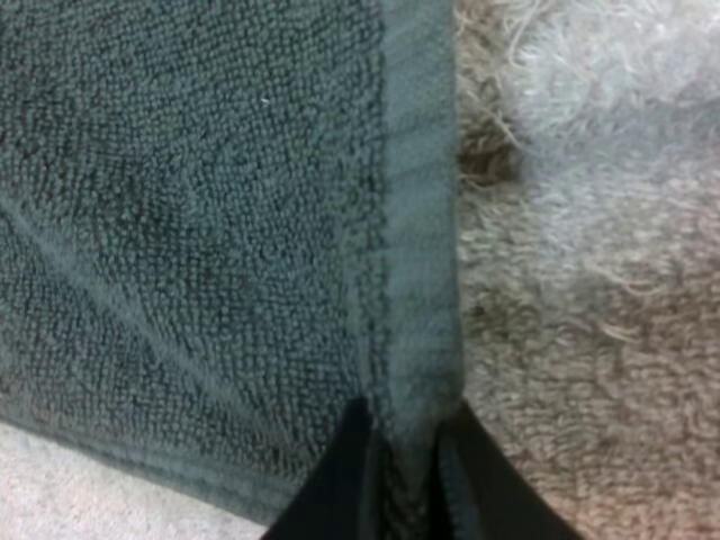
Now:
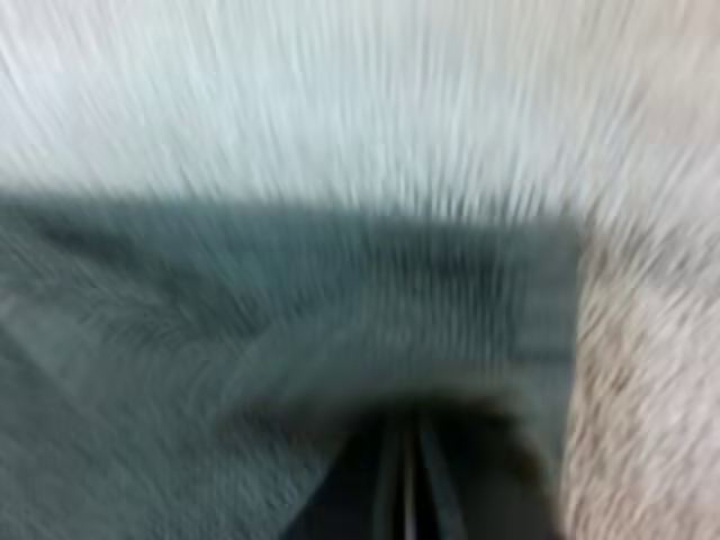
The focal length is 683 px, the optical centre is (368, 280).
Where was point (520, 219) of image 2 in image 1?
out of view
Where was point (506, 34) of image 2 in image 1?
out of view
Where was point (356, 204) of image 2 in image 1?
out of view
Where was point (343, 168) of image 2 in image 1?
out of view
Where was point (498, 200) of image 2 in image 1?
out of view
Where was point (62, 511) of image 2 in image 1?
out of view
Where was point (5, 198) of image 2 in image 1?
out of view
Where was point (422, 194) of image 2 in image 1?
out of view
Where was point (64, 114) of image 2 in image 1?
out of view
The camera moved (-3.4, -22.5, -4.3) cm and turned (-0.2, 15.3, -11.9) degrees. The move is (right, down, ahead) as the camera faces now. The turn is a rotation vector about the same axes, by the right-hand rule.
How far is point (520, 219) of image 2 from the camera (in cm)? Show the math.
Same point in image 1: out of view, so can't triangulate
Depth by eye ≈ 12.4 cm
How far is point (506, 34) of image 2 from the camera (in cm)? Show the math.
Same point in image 1: out of view, so can't triangulate
Depth by eye ≈ 12.7 cm
